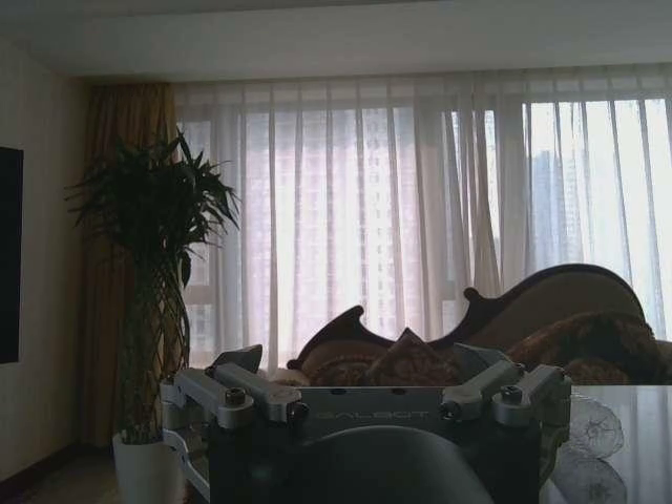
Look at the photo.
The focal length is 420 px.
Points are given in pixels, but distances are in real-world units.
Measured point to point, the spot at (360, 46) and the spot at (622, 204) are 1.87 metres apart.
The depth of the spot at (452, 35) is 2.08 metres.
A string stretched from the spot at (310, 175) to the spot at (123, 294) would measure 1.36 metres.
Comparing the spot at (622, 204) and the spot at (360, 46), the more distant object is the spot at (622, 204).
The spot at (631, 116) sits 2.60 metres from the camera.
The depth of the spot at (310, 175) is 2.66 metres.
